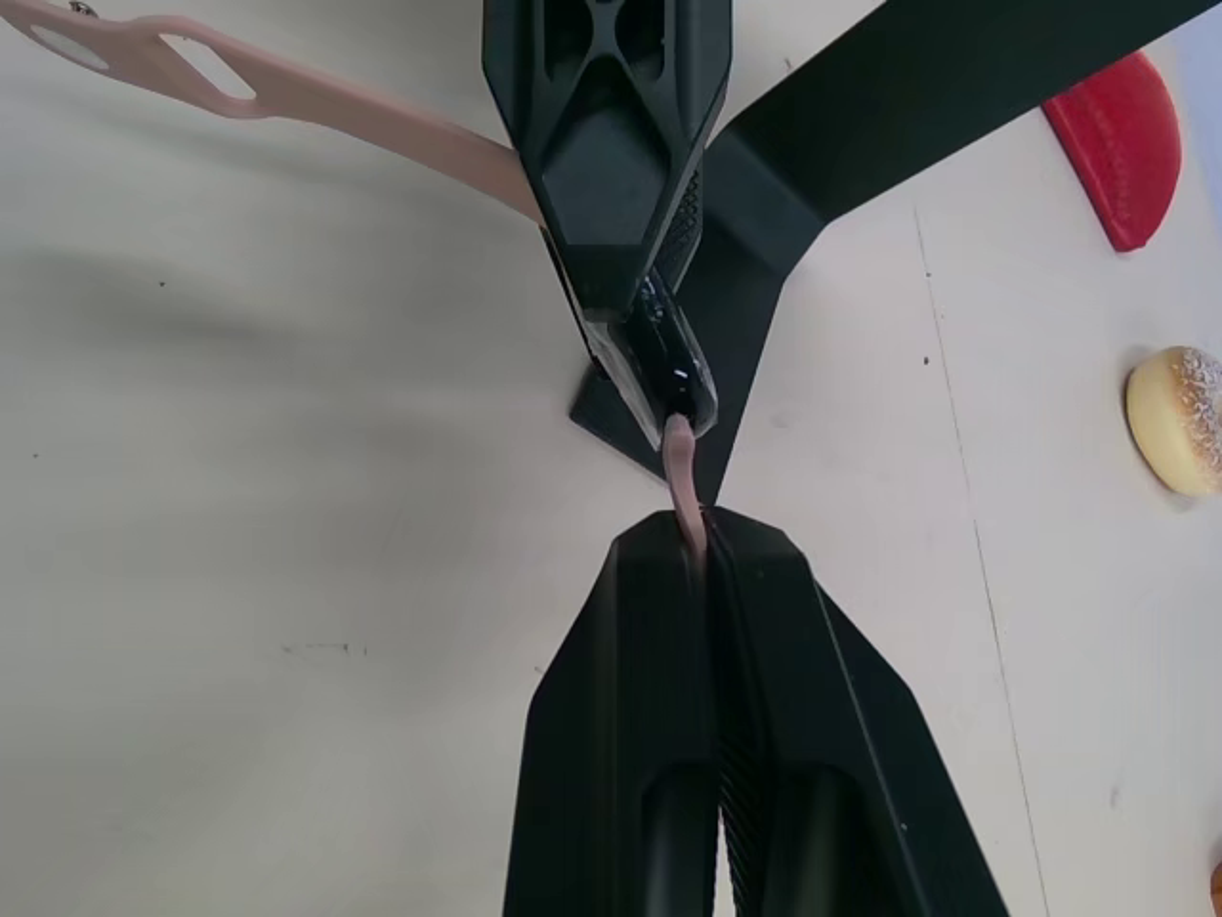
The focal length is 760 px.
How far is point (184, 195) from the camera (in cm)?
15.6
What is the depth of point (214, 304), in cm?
15.5
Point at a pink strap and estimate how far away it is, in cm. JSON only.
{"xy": [134, 56], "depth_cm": 10.2}
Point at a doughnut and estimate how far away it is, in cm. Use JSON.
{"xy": [1173, 400], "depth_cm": 39.4}
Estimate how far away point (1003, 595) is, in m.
0.299
